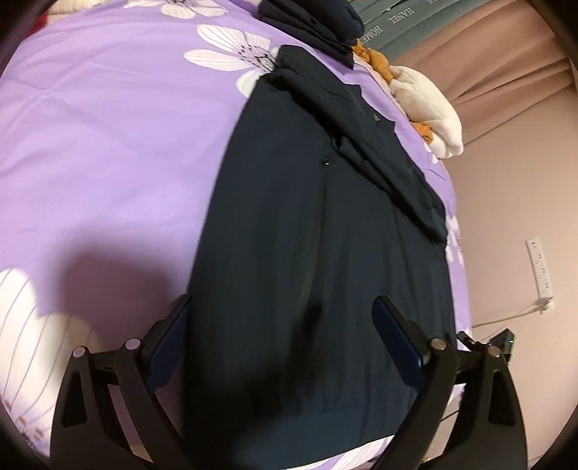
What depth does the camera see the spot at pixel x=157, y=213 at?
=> 0.114 metres
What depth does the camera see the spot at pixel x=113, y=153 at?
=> 0.103 metres
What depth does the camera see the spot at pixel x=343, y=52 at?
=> 0.455 metres
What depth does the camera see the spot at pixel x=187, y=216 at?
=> 0.125 metres
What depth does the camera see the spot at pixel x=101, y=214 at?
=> 0.090 metres
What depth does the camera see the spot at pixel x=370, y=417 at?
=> 0.139 metres
